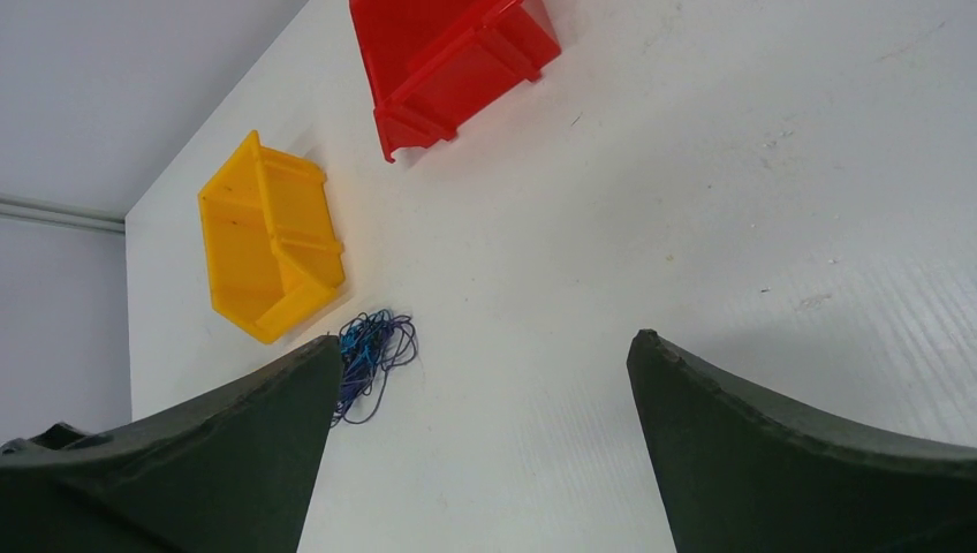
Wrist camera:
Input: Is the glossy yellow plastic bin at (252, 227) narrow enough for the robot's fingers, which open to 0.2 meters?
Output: yes
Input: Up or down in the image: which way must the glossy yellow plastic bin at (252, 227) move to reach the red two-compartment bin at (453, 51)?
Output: up
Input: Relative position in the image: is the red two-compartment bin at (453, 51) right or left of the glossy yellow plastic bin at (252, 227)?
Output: right
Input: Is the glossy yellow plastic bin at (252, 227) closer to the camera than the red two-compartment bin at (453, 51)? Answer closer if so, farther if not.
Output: farther
